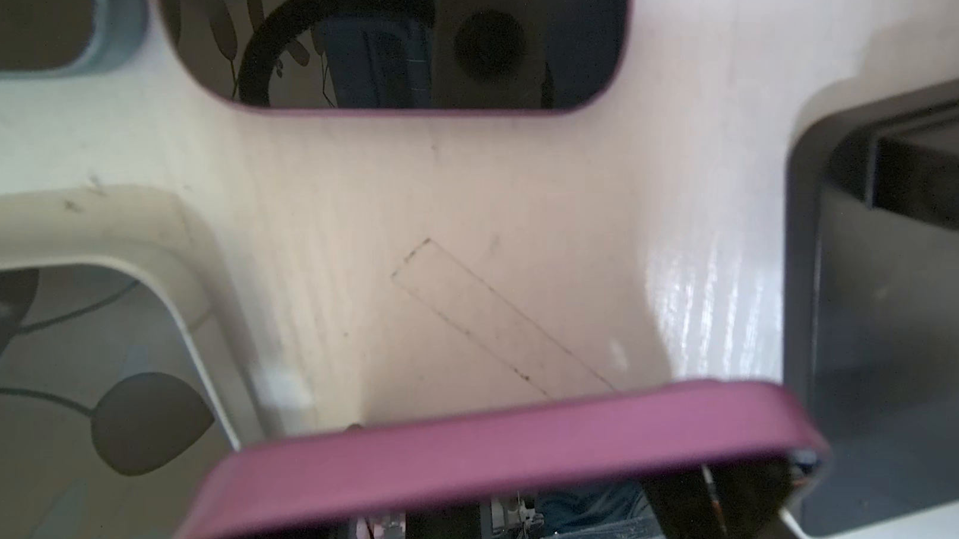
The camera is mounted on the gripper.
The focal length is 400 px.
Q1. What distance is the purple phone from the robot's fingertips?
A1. 0.042 meters

